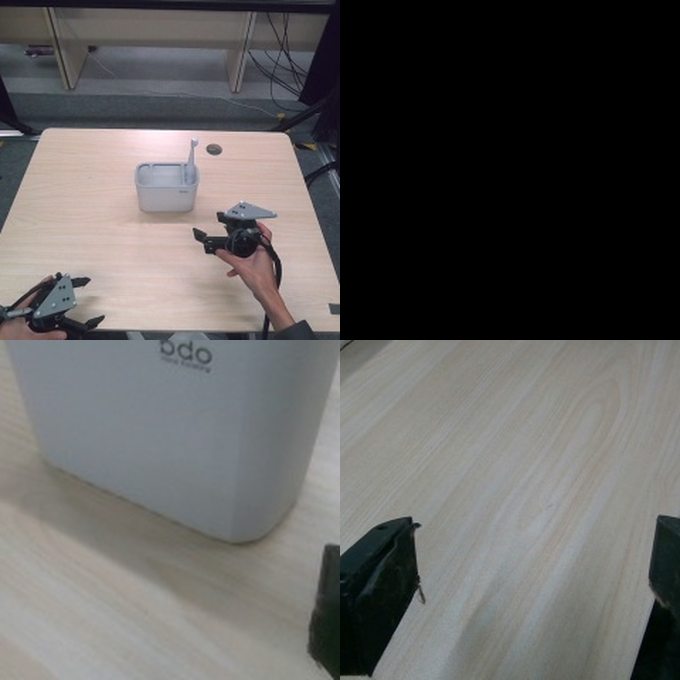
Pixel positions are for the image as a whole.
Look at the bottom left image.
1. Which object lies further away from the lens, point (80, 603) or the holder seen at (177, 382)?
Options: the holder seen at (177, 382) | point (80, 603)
point (80, 603)
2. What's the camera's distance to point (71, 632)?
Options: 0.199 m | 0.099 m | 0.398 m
0.199 m
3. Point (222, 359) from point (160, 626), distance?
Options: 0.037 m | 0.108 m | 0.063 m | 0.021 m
0.108 m
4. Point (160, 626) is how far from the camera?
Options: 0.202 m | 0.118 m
0.202 m
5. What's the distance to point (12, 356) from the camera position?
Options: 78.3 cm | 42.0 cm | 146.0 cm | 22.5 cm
22.5 cm
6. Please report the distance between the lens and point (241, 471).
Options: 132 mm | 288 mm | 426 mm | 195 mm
195 mm
